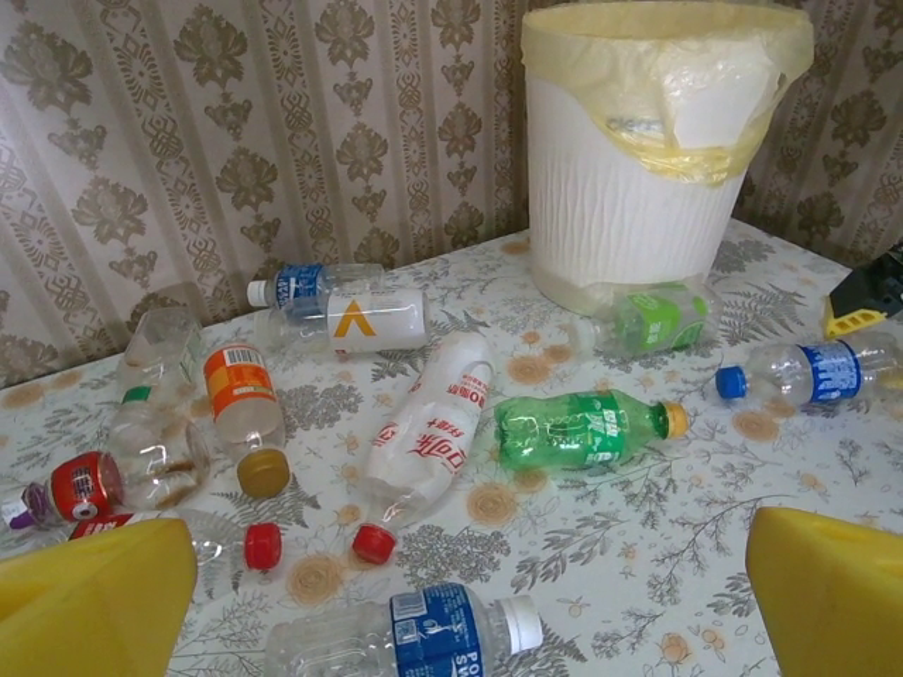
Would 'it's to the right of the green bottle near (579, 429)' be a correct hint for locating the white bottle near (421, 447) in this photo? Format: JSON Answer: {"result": "no"}
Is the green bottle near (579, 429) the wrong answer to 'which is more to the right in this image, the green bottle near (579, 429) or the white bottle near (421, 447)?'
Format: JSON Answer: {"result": "no"}
